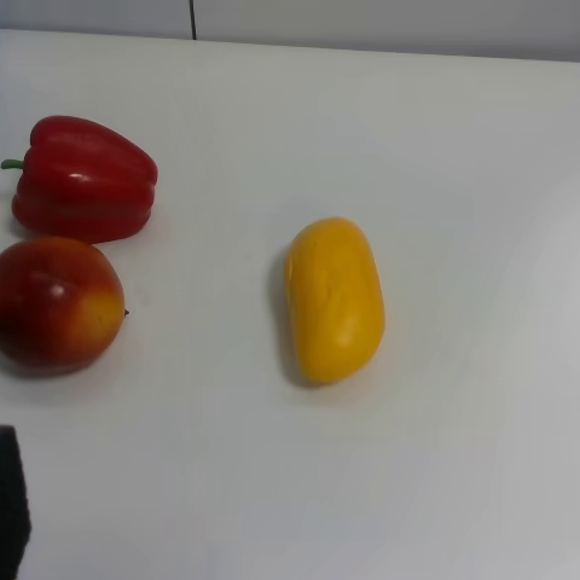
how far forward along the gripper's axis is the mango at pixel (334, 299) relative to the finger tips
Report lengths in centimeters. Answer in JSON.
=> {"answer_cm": 29.7}
